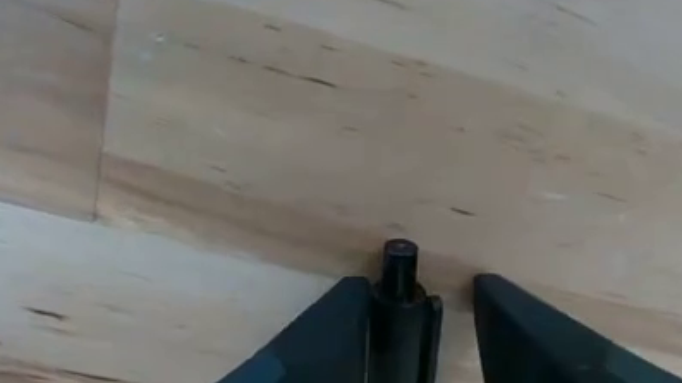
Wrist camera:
Input: What planar nudge makes the fingers point straight at the black pen at column 395, row 356?
Output: left: 0.7 centimeters, then down: 0.4 centimeters
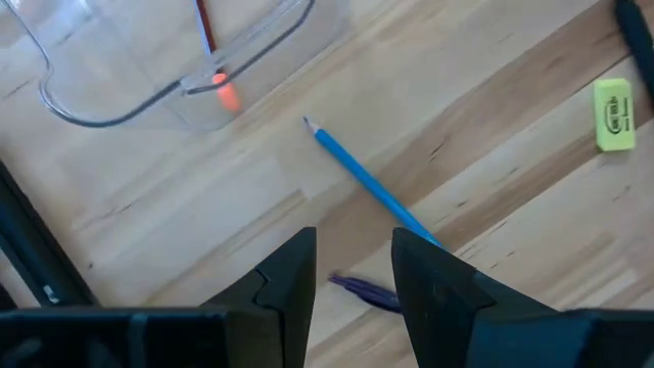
Input: What planar nudge makes the fingers point straight at the purple pen at column 364, row 291?
Output: right: 1.5 centimeters, then down: 9.8 centimeters
